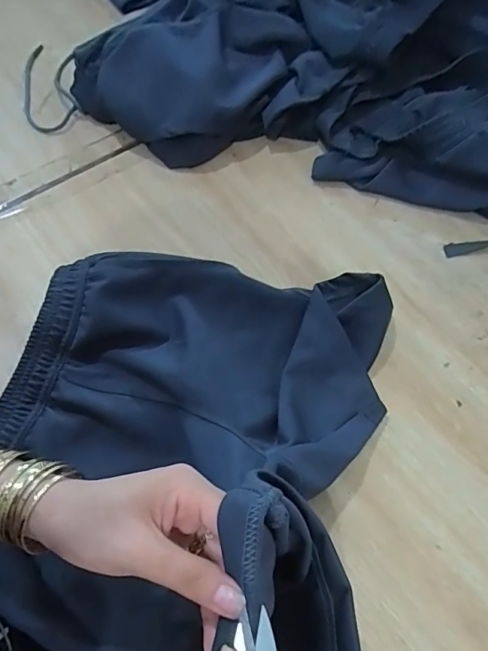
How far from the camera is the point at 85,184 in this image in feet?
1.789

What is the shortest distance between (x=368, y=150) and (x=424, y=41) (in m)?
0.138

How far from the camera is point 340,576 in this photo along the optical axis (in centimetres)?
26.6

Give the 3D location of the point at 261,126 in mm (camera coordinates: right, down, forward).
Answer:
(15, -231, 585)

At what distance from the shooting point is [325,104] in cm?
57.1

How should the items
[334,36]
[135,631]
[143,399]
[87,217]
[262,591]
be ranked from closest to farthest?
[262,591] < [135,631] < [143,399] < [87,217] < [334,36]

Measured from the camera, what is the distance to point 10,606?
0.294m

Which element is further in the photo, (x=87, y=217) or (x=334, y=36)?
(x=334, y=36)

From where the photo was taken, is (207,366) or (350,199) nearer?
(207,366)

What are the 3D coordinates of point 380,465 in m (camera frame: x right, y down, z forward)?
(0.114, 0.123, 0.388)

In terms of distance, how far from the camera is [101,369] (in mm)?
404

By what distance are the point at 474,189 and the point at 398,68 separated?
17.4cm

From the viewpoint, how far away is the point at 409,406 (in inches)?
16.52

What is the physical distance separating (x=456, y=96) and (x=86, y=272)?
1.489 ft

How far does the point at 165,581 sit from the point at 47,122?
57.6 cm

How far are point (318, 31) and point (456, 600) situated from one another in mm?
620

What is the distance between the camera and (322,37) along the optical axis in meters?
0.601

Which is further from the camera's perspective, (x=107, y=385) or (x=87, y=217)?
(x=87, y=217)

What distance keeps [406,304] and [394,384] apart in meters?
0.088

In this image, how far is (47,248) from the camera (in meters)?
0.497

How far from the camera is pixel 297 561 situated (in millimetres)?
273

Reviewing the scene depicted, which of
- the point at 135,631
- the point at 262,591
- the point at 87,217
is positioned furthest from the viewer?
the point at 87,217

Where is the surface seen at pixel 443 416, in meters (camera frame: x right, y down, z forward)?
(0.175, 0.085, 0.417)
